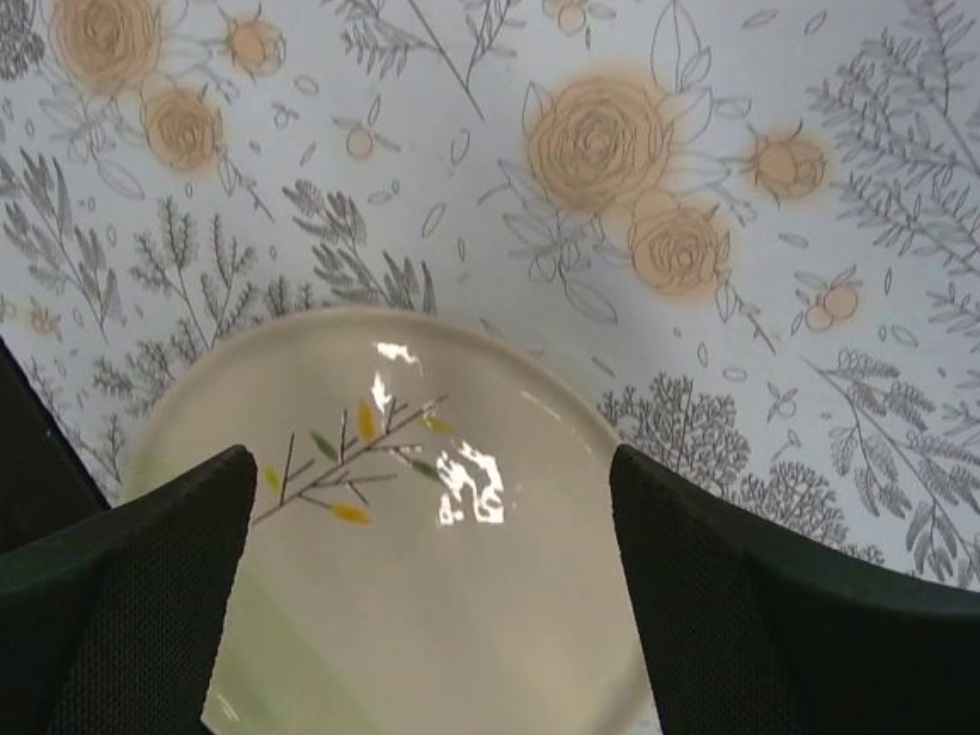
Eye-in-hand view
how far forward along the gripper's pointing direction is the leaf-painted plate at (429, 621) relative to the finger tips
Roughly 1.2 centimeters.
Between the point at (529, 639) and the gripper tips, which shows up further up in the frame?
The gripper tips.
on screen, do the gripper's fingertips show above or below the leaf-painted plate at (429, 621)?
Above.
